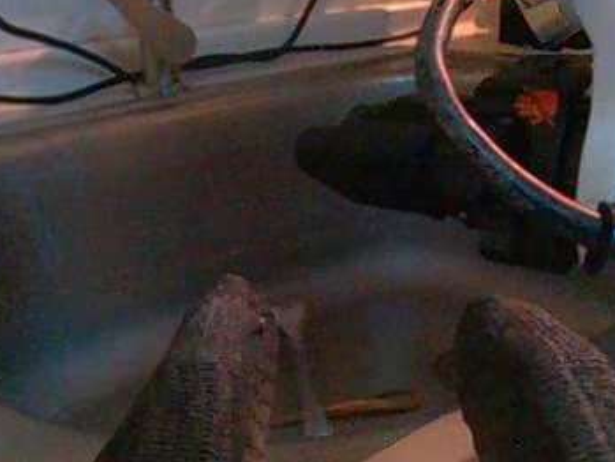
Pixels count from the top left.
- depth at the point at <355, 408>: 0.456 m
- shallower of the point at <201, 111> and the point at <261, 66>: The point at <201, 111>
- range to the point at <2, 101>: 0.487 m
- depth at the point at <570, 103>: 0.191 m
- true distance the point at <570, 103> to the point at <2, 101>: 0.411 m
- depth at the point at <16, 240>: 0.424 m
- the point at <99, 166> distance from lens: 0.458 m
